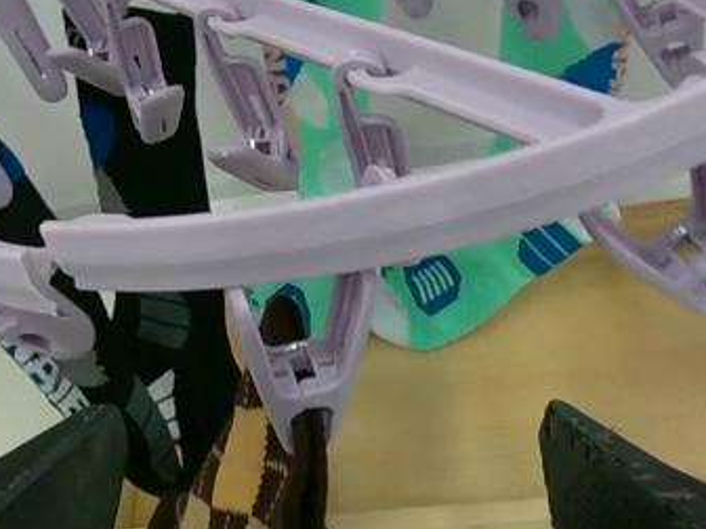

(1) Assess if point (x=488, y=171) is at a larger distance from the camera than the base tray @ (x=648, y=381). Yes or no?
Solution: No.
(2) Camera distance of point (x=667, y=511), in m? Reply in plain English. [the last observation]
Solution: The range from the camera to point (x=667, y=511) is 0.093 m.
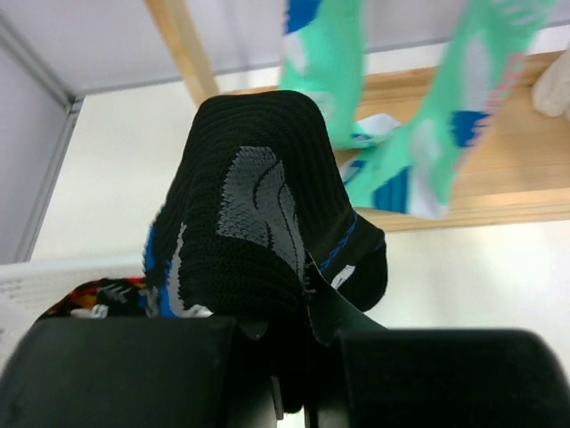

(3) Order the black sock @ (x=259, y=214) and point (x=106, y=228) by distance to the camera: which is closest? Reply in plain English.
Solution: Between point (x=106, y=228) and the black sock @ (x=259, y=214), the nearer to the camera turns out to be the black sock @ (x=259, y=214).
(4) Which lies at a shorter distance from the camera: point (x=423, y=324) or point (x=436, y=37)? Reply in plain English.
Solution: Of point (x=436, y=37) and point (x=423, y=324), the one nearer the lens is point (x=423, y=324).
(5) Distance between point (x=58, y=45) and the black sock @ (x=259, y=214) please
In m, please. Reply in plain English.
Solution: The straight-line distance between point (x=58, y=45) and the black sock @ (x=259, y=214) is 0.714 m.
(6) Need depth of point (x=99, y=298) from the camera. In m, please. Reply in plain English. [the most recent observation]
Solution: Relative to the camera, point (x=99, y=298) sits at a depth of 0.350 m.
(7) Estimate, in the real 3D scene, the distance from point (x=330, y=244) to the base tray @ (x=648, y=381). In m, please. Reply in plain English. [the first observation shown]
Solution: The base tray @ (x=648, y=381) lies at a distance from point (x=330, y=244) of about 0.499 m.
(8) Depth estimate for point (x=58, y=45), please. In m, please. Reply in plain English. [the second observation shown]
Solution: The distance from the camera to point (x=58, y=45) is 0.605 m.
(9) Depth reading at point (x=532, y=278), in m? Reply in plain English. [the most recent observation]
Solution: Relative to the camera, point (x=532, y=278) sits at a depth of 0.393 m.
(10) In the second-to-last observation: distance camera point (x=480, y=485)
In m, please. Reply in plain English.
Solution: Point (x=480, y=485) appears at a camera distance of 0.565 m.
